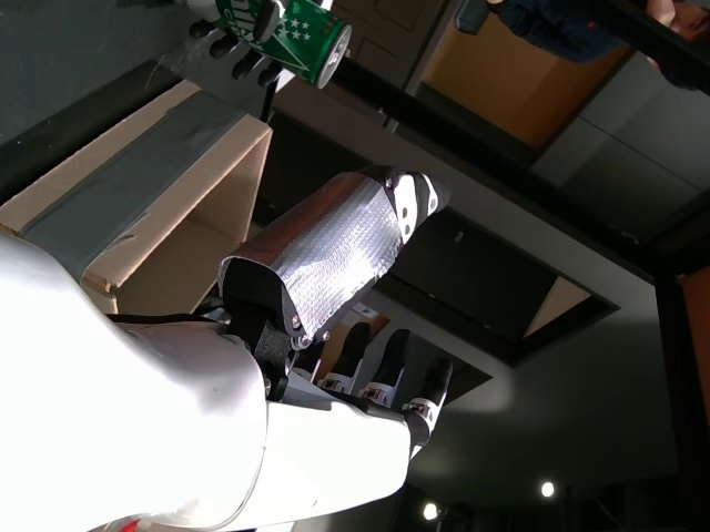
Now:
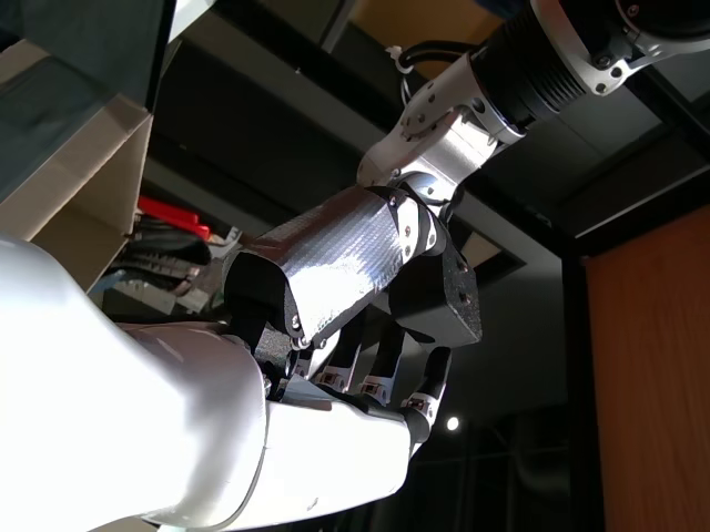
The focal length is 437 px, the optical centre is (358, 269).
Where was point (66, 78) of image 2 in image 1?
[211, 104]
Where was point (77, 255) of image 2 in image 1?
[202, 259]
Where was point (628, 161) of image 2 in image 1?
out of view
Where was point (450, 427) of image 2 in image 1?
[545, 493]
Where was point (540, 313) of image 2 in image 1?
[641, 363]
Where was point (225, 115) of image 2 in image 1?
[309, 176]
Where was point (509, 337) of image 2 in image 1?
[606, 391]
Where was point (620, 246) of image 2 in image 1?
out of view
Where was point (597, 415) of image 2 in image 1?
out of view
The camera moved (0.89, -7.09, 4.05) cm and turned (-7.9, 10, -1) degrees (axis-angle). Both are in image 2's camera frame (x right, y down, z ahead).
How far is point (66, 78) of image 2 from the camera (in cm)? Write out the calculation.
Match in image 1: (211, 104)
Lens distortion: small
Corrected for the turn = (211, 104) rotated by (7.9, -10, 1) degrees = (110, 10)
Shift in y = 10 - 78 = -68 px
Pixels from centre = 10 - 269 = -259 px
Depth = (focal length × move down - pixels from centre × move ahead) / shift = (437 × (-7.09) - (-259) × 4.05) / (-68) = (-3098.33 - (-1048.95)) / (-68) = -2049.38 / (-68) = 30.1 cm
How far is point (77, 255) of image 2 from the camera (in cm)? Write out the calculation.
Match in image 1: (202, 259)
Lens distortion: small
Corrected for the turn = (202, 259) rotated by (7.9, -10, 1) degrees = (107, 191)
Shift in y = 191 - 255 = -64 px
Pixels from centre = 191 - 269 = -78 px
Depth = (focal length × move down - pixels from centre × move ahead) / shift = (437 × (-7.09) - (-78) × 4.05) / (-64) = (-3098.33 - (-315.9)) / (-64) = -2782.43 / (-64) = 43.5 cm
